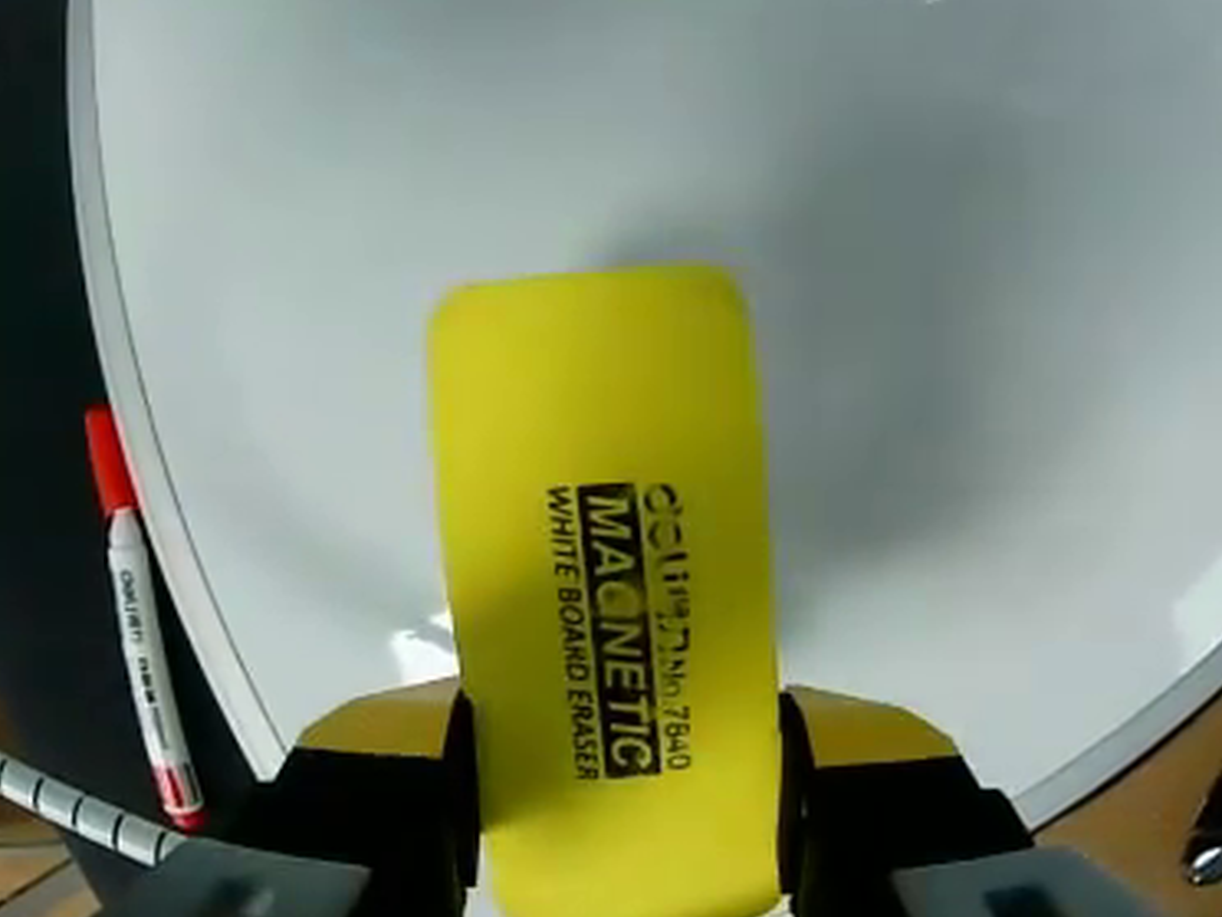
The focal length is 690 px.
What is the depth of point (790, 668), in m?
0.172
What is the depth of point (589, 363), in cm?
9.9
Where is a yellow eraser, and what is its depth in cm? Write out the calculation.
Pixel: (592, 396)
Endpoints: (451, 611), (769, 591)
Span in pixels = √((769 − 451)² + (611 − 591)²) = 319 px
Real span ≈ 4.6 cm
Distance from the camera = focal length × real span ÷ span in pixels = 690 × 4.6 ÷ 319 = 9.9 cm
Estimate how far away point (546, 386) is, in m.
0.099
